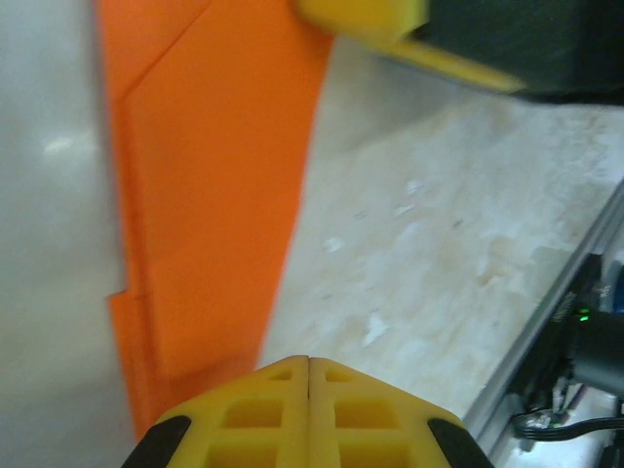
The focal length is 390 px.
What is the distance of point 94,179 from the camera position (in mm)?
77

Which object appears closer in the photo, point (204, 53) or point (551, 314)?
point (204, 53)

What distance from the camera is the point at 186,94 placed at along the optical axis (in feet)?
0.28

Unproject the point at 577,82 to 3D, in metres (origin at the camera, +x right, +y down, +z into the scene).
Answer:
(0.058, -0.033, 0.081)

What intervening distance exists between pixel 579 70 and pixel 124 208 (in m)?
0.10

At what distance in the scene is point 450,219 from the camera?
0.17 m

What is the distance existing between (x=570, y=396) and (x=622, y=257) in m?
0.22

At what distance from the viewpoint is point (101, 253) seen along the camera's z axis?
0.08 metres

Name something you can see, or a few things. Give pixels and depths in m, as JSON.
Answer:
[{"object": "paper", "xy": [215, 195], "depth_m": 0.094}]

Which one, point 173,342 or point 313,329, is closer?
point 173,342

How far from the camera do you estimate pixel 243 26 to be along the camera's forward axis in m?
0.09

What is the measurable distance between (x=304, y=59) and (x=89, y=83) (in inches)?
2.24

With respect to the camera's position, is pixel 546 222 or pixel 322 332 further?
pixel 546 222

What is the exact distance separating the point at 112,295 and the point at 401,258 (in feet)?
0.35

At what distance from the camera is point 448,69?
0.311ft

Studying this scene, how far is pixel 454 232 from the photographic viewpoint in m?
0.18

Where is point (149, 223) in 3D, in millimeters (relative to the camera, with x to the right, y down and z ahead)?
(-34, -3, 84)

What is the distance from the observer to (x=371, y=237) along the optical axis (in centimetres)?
13.9
